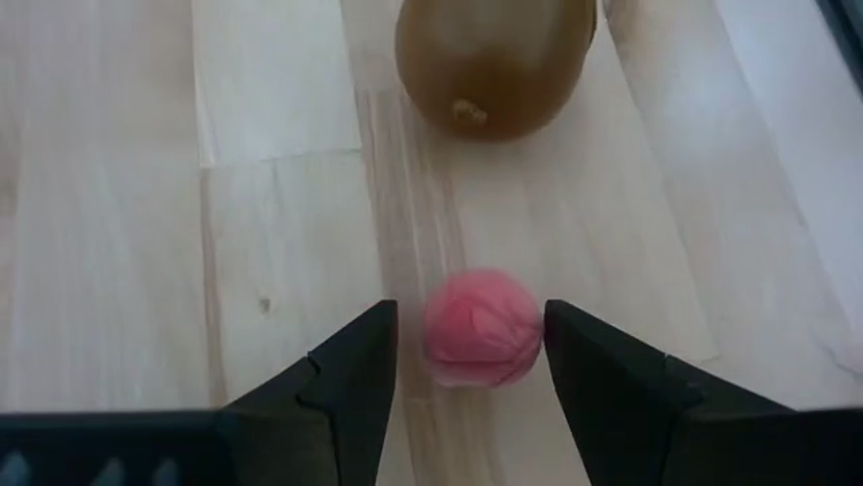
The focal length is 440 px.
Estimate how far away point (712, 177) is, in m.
0.14
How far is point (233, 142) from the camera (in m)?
0.13
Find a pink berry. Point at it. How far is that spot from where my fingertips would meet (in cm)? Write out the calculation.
Where the fingertips would meet: at (475, 323), depth ≈ 11.0 cm
Pink berry: at (484, 328), depth ≈ 10.0 cm
Ahead = object depth - fingertip depth = 10.0 - 11.0 = -1.0 cm
Right of the fingertips ≈ 0.1 cm
Down from the fingertips ≈ 0.0 cm
Straight-line distance = sqrt(ahead^2 + right^2 + down^2) = sqrt((-1.0)^2 + 0.1^2 + 0.0^2) = 1.0 cm
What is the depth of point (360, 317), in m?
0.09
